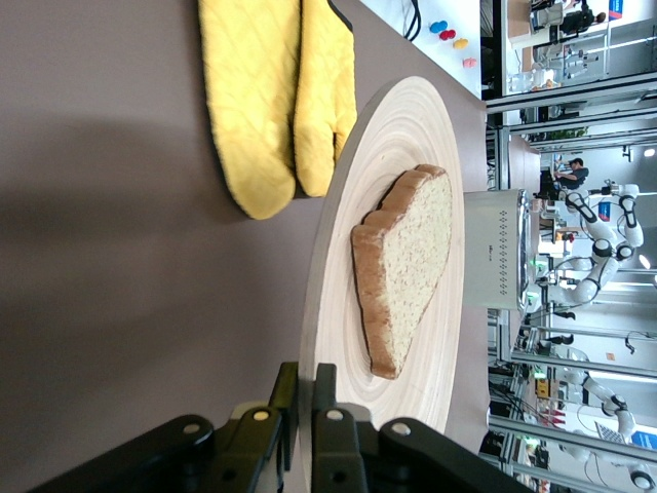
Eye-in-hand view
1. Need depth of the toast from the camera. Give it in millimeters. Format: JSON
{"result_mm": 254}
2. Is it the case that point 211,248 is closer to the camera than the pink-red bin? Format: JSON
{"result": null}
